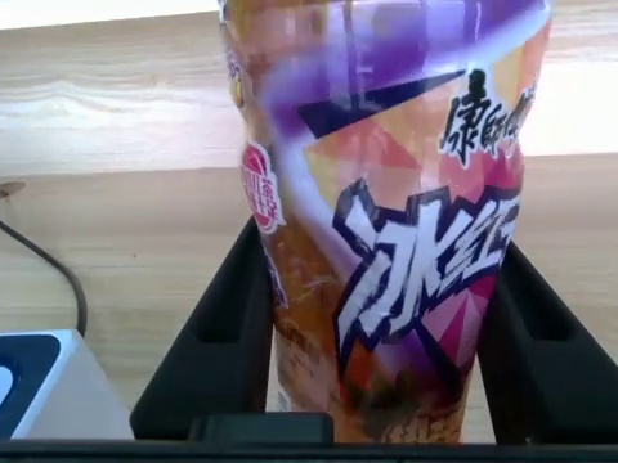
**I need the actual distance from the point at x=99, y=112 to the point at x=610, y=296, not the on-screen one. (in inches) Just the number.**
17.9

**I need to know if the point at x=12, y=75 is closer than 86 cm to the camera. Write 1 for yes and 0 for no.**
1

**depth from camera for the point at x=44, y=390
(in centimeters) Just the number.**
14.1

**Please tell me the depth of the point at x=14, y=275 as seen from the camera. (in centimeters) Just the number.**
31.4

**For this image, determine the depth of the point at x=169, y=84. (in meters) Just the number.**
0.394

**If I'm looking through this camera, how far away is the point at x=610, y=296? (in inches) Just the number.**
8.9

